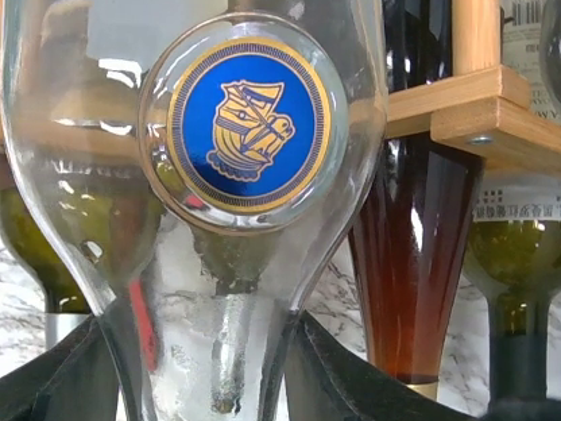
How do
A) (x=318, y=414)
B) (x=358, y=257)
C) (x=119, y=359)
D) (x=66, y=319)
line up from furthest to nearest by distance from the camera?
(x=358, y=257), (x=66, y=319), (x=119, y=359), (x=318, y=414)

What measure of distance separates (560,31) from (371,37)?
107mm

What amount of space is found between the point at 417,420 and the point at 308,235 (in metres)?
0.05

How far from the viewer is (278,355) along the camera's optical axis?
0.11 meters

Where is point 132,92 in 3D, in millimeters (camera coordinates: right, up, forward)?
(-25, 20, 89)

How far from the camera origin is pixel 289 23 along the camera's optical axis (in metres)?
0.10

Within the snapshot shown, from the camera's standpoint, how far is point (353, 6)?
10.4 centimetres

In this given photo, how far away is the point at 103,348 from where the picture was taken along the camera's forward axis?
0.355 feet

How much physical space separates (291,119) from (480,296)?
0.33 meters

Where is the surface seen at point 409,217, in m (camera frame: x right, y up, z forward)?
(0.054, -0.003, 0.229)

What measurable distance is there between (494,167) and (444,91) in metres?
0.10

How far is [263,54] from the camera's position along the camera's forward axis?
0.09 meters

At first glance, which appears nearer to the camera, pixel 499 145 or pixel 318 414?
pixel 318 414

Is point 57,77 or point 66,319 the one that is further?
point 66,319

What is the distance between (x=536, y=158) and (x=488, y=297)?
0.14 m

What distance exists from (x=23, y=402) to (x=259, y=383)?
0.05 metres

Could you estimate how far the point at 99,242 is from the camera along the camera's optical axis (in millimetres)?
95

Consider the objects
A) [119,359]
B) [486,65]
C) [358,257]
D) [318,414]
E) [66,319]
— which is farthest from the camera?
[358,257]

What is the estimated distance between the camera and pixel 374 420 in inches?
2.66

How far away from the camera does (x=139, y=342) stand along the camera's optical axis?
103mm

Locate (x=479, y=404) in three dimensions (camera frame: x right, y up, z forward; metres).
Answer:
(0.138, -0.135, 0.374)

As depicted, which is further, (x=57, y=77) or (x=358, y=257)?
(x=358, y=257)

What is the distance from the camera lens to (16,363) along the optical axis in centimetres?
37.8
